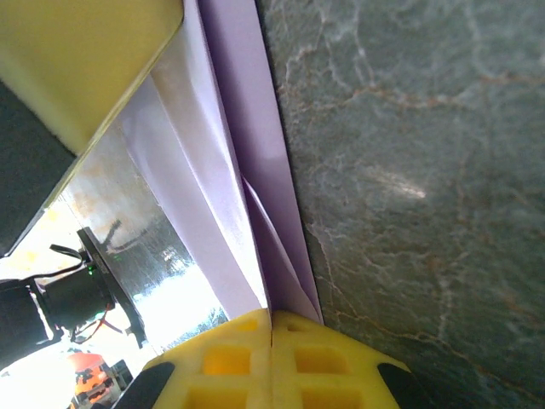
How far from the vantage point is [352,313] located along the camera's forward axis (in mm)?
69

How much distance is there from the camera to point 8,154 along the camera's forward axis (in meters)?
0.061

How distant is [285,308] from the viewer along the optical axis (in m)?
0.086

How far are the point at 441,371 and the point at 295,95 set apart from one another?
0.053 m

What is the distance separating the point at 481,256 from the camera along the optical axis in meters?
0.043

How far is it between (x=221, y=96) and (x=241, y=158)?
0.56 inches

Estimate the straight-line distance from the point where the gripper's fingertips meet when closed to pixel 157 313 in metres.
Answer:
0.195

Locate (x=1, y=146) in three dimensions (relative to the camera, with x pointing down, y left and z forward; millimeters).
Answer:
(-10, 50, 60)

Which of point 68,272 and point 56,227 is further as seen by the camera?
point 56,227

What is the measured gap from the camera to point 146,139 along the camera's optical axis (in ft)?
0.405

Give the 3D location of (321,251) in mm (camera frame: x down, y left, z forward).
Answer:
(10, -9, 69)

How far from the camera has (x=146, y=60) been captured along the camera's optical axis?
0.220 ft

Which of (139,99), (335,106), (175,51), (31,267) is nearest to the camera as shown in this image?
(335,106)

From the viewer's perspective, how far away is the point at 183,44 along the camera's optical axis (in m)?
0.074

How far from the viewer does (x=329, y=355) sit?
71 mm

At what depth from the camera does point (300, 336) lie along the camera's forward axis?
7.5 cm

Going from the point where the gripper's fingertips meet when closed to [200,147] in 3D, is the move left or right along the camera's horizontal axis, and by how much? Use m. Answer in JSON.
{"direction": "left", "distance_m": 0.021}

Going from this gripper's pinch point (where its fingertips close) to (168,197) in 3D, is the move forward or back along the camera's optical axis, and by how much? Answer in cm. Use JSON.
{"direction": "forward", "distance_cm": 3.4}

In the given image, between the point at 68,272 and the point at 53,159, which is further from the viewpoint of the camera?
the point at 68,272

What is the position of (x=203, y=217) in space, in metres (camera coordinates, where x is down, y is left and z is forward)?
(0.005, 0.024, 0.112)

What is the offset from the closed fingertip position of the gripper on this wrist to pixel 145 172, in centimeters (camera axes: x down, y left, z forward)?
(-4.7, 5.5, 4.6)

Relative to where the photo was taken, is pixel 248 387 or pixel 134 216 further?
pixel 134 216

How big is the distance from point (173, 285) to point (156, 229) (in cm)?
3.5

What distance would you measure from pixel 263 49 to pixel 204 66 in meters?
0.017

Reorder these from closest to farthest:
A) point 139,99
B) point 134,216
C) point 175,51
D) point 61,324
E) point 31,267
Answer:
point 175,51 < point 139,99 < point 134,216 < point 61,324 < point 31,267

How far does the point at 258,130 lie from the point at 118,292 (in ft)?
1.289

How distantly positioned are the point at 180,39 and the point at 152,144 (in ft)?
0.179
